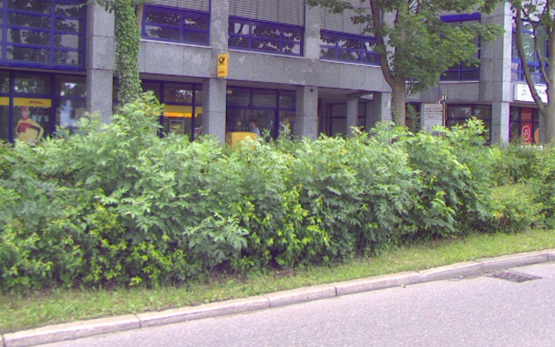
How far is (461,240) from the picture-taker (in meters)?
8.22

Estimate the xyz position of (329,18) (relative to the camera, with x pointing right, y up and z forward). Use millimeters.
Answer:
(1769, 5242, 19957)

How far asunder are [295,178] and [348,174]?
63 cm

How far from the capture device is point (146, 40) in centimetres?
1564

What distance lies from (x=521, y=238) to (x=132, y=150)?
5.79 meters

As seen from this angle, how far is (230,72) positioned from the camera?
17532 mm

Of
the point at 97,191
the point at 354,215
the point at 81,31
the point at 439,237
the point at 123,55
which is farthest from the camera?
the point at 81,31

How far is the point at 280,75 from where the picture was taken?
18.7 metres

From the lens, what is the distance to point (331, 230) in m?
7.05

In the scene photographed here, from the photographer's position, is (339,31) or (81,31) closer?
(81,31)

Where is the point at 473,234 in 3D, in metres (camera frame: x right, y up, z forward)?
(2.71, -0.81, 8.50)

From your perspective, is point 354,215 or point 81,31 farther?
point 81,31

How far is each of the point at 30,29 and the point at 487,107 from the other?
23.6 meters

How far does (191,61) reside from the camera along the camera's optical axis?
16.6m

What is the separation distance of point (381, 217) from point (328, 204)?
0.76m

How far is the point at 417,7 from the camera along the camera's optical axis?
15938mm

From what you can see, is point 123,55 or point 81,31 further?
point 81,31

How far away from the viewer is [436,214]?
816 centimetres

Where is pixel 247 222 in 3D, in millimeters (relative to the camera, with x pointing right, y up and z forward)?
(-334, -499, 6119)

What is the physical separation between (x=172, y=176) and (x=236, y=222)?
2.81 ft

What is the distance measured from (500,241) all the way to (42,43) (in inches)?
470

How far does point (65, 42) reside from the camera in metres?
14.9

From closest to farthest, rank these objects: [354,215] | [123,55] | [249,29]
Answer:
[354,215] < [123,55] < [249,29]
